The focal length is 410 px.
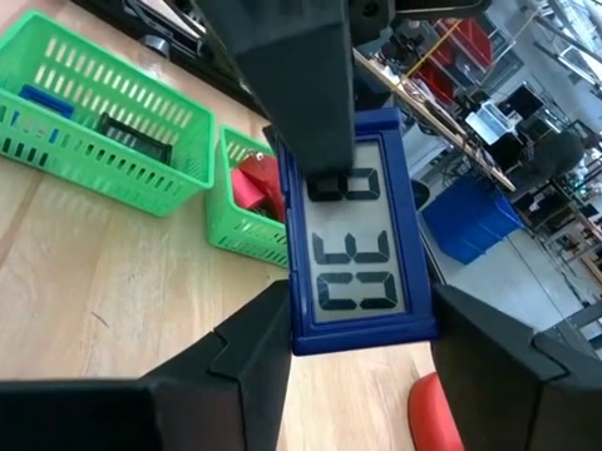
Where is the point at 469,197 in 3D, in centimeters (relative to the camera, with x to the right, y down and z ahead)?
(135.5, -22.6, 318.8)

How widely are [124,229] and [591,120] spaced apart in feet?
19.062

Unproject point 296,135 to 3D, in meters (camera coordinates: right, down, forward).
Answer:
(-0.001, -0.021, 0.096)

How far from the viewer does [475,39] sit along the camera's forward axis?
15.481ft

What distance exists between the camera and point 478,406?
0.243 feet

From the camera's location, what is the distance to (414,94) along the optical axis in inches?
95.29

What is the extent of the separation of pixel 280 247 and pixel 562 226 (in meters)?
5.901

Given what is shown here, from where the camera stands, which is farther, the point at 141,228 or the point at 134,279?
the point at 141,228

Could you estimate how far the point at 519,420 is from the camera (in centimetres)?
6.1

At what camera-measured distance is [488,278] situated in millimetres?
3631

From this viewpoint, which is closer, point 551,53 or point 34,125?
point 34,125

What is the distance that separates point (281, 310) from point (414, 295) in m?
0.031

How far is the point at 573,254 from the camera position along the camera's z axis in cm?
495.5

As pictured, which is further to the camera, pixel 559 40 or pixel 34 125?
pixel 559 40

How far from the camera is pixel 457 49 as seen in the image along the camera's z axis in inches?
182.65

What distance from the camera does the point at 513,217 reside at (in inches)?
123.79

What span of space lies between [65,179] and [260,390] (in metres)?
0.283
